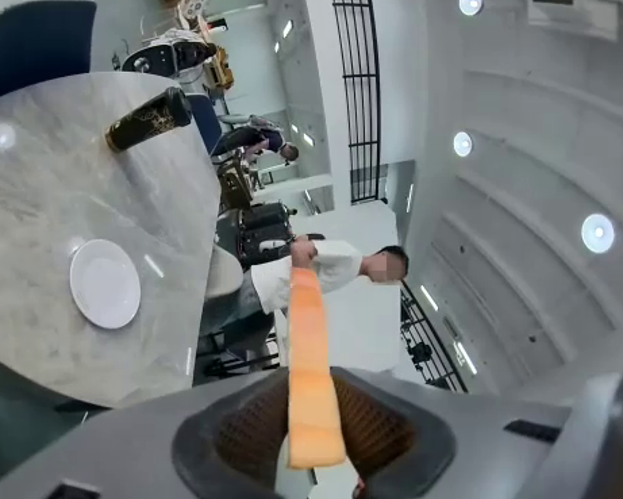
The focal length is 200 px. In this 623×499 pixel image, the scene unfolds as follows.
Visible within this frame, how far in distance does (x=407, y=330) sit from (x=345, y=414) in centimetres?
476.4

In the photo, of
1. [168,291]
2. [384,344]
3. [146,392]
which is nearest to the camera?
[146,392]

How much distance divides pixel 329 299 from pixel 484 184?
13.470 ft

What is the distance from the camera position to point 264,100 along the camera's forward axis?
5235 millimetres

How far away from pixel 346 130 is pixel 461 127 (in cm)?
256.6

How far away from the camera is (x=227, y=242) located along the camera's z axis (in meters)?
3.114

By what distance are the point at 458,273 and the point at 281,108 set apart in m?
6.872

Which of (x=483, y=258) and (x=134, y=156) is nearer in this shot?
(x=134, y=156)

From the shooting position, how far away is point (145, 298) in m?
0.346

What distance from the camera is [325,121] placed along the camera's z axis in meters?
3.706

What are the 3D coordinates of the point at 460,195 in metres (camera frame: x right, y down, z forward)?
(3.678, -1.401, 4.412)

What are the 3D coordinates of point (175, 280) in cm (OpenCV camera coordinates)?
(-36.3, 7.8, 47.5)

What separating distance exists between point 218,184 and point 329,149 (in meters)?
3.537

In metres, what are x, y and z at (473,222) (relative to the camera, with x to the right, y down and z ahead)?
(3.853, -0.710, 4.155)

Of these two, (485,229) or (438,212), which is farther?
(438,212)

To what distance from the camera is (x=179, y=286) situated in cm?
48.7

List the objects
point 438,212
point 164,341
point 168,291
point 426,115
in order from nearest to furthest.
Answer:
point 164,341 → point 168,291 → point 426,115 → point 438,212

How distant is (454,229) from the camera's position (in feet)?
15.755

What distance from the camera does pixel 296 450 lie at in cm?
6.4

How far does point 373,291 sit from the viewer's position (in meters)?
3.138

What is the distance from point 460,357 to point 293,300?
23.301ft

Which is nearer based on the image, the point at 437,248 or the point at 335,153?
the point at 335,153

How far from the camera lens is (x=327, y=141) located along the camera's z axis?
3.970 meters
